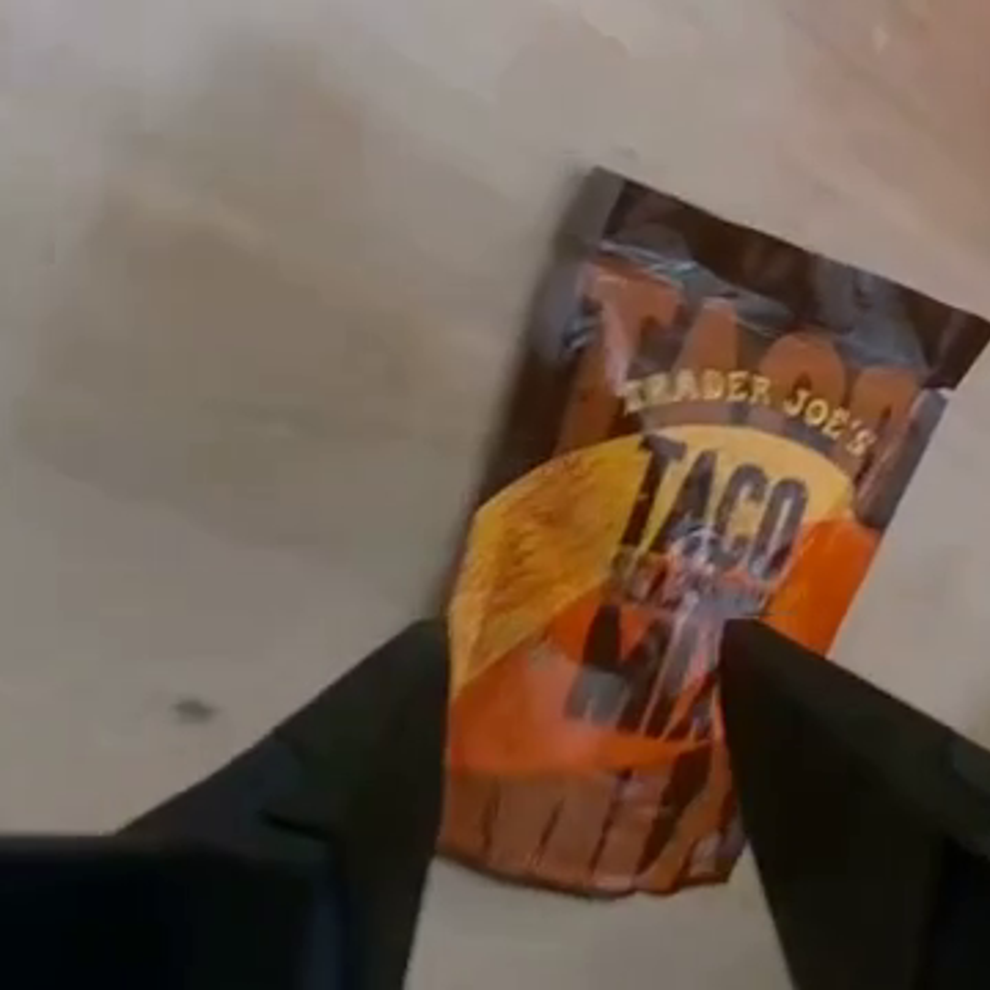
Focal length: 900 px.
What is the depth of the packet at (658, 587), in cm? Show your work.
Physical size ≈ 12.8 cm
Edge pixels: (543, 885), (791, 246)
Size in pixels = √((791 − 543)² + (885 − 246)²) = 685 px
Depth = focal length × physical size ÷ size in pixels = 900 × 12.8 ÷ 685 = 16.8 cm
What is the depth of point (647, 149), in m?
0.145
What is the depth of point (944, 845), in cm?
6.1
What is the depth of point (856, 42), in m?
0.146
